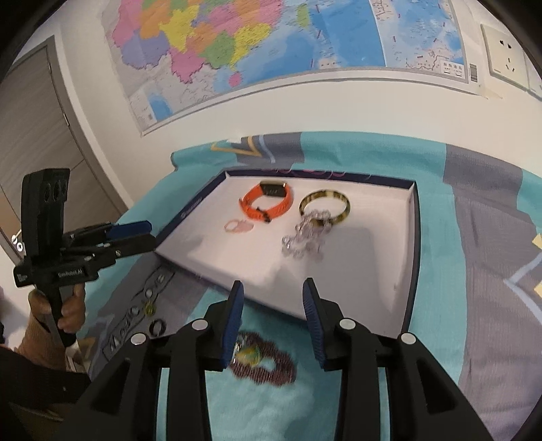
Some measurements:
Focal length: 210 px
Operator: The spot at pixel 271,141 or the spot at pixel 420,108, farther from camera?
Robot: The spot at pixel 271,141.
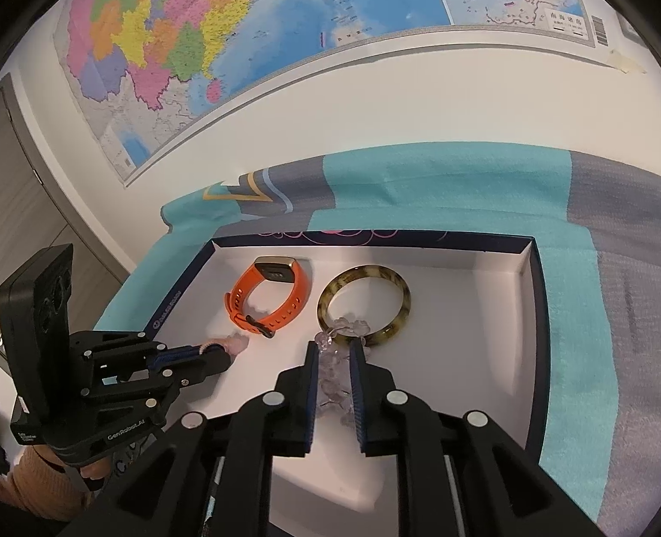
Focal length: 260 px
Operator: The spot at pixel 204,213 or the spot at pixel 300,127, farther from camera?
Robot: The spot at pixel 204,213.
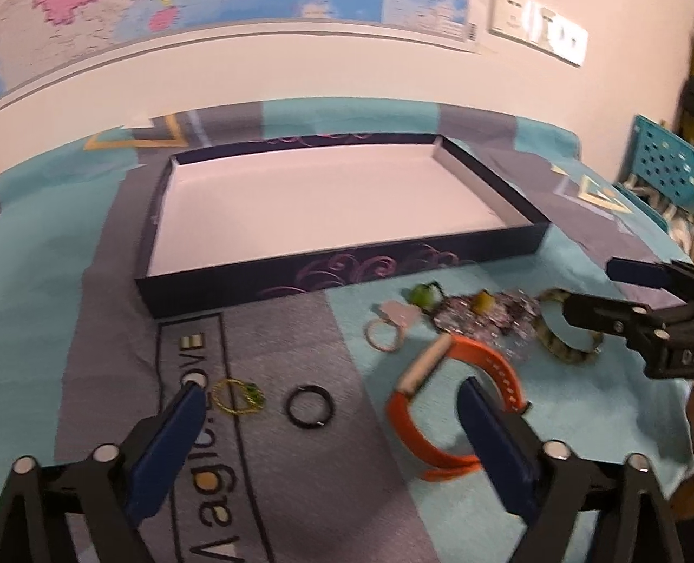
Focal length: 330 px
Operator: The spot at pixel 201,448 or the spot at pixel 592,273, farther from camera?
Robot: The spot at pixel 592,273.
